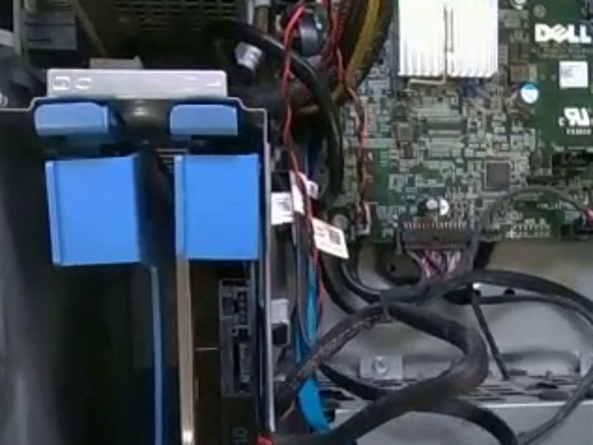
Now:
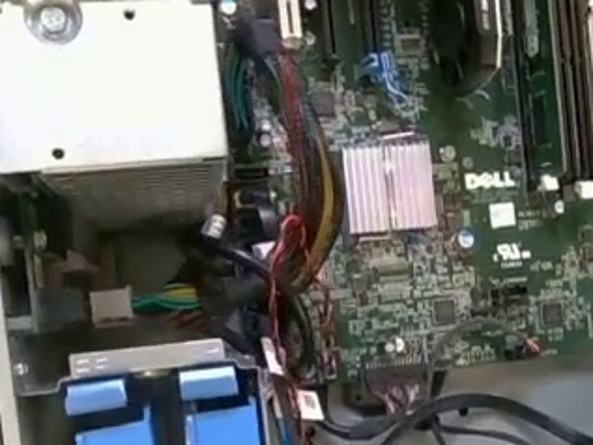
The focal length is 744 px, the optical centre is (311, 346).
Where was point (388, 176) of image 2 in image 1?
[447, 14]
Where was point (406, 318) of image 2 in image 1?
[454, 179]
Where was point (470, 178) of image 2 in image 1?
[541, 29]
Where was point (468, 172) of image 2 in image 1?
[539, 23]
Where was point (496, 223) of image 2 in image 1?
[566, 82]
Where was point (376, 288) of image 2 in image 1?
[424, 142]
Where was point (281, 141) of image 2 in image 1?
out of view
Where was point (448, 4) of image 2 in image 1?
out of view
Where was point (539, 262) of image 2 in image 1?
out of view
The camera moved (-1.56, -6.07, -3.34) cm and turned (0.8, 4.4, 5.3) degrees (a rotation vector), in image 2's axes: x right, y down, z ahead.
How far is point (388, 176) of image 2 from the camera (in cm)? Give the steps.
In image 1: (447, 14)
Lens distortion: small
With the camera's turn undone = (447, 14) rotated by (-0.8, -4.4, -5.3) degrees = (358, 21)
Disparity in y = 21 − 176 = -155 px
Pixels from centre = 21 − 346 = -325 px
Depth = (focal length × move down − pixels from centre × move ahead) ÷ disparity = (744 × (-6.07) − (-325) × (-3.34)) ÷ (-155) = (-4516.08 − 1085.5) ÷ (-155) = -5601.58 ÷ (-155) = 36.1 cm
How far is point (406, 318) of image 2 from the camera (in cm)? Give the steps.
In image 1: (454, 179)
Lens distortion: small
With the camera's turn undone = (454, 179) rotated by (-0.8, -4.4, -5.3) degrees = (380, 182)
Disparity in y = 182 − 318 = -136 px
Pixels from centre = 182 − 346 = -164 px
Depth = (focal length × move down − pixels from centre × move ahead) ÷ disparity = (744 × (-6.07) − (-164) × (-3.34)) ÷ (-136) = (-4516.08 − 547.76) ÷ (-136) = -5063.84 ÷ (-136) = 37.2 cm
